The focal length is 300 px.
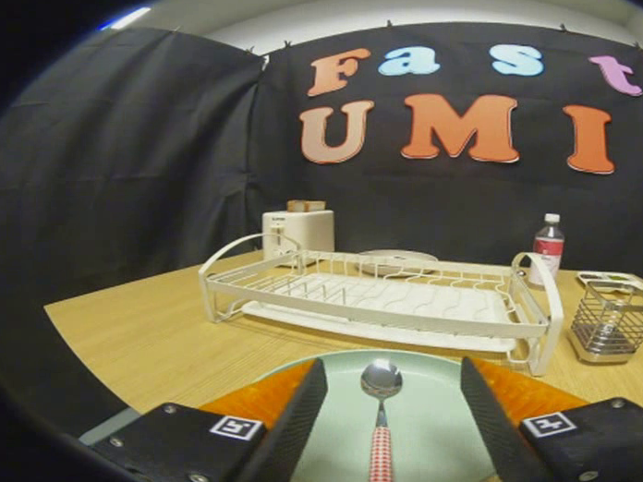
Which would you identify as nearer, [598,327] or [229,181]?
[598,327]

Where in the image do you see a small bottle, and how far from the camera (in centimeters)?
(548, 247), 47.6 centimeters

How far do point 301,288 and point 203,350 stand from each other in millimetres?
254

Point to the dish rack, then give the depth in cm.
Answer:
[376,298], 48.4 cm

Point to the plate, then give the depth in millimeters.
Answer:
(431, 432), 167 millimeters

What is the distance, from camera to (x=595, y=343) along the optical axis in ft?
0.722

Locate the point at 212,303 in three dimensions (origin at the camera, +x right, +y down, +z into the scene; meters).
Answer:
(-0.161, 0.099, 0.410)

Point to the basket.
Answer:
(613,321)

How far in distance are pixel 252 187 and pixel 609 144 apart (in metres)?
1.203

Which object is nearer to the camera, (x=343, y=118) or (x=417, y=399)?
(x=417, y=399)

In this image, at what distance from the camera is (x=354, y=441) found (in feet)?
0.544

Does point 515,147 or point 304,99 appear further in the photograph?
point 304,99

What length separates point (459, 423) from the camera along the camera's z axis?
0.172m

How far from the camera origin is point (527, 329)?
0.740 ft

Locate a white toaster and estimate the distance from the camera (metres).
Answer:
(298, 230), 0.721 metres

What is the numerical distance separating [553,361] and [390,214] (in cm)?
67.5

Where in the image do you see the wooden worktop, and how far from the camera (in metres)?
[154, 340], 0.335 metres

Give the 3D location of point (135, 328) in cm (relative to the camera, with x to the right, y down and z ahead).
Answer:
(-28.1, 13.5, 36.5)

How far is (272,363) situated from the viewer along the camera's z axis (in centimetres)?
29.5

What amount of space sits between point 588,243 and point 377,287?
62.6cm

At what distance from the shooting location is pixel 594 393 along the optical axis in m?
0.161

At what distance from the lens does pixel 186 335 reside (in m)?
0.355

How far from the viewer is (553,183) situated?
0.624 m
